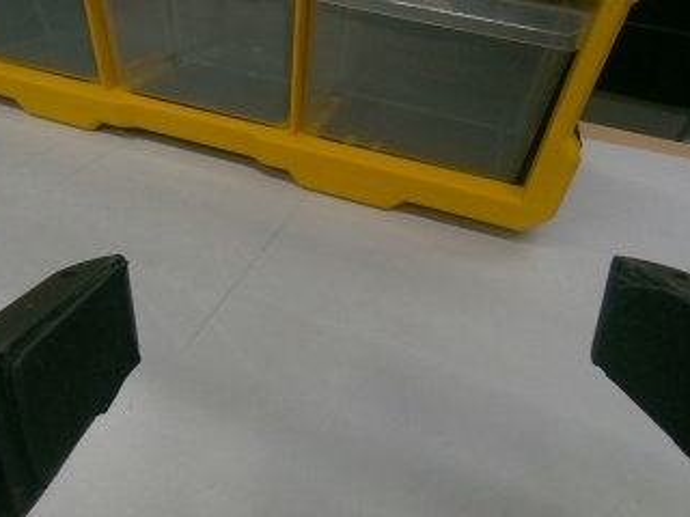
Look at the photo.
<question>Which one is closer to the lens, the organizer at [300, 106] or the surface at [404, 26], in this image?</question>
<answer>The surface at [404, 26].</answer>
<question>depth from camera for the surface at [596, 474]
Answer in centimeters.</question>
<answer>15 cm.</answer>
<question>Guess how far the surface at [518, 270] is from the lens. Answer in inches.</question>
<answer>9 in.</answer>
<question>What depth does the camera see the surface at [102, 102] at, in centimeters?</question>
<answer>27 cm.</answer>
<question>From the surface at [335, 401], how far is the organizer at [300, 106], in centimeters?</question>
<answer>15 cm.</answer>
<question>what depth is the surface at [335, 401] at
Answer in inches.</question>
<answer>6 in.</answer>
